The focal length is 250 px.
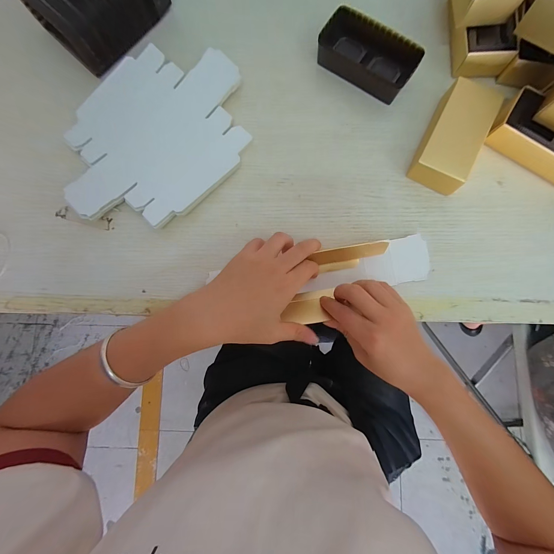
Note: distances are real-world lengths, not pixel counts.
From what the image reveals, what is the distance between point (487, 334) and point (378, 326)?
0.963m

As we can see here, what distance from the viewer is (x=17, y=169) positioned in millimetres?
307

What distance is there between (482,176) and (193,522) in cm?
43.0

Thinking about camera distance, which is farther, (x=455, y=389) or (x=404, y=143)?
(x=404, y=143)

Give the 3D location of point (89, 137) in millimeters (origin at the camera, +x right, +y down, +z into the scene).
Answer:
(-226, -169, 305)

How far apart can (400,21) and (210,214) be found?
35.4cm

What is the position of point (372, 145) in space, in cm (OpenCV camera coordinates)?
(11.5, -15.9, 30.5)

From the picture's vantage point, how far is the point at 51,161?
0.319 metres

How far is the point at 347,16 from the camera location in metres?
0.298

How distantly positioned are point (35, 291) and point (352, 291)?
356 mm

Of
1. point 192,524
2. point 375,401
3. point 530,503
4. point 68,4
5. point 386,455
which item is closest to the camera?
point 192,524

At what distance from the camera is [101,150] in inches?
11.94

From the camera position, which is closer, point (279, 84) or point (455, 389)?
point (455, 389)

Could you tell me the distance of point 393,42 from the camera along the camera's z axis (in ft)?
0.967

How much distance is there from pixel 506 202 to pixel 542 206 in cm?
4.2

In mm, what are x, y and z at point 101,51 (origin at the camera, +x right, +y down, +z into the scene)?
(-208, -268, 300)

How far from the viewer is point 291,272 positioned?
237 mm

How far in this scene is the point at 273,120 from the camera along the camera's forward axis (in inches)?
12.32

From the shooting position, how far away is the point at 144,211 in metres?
0.288

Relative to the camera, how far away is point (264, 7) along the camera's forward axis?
1.077ft

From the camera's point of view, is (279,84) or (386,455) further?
(386,455)

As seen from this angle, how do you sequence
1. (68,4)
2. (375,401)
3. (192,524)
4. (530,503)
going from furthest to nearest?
(375,401), (68,4), (530,503), (192,524)

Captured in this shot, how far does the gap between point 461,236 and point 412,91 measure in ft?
0.632
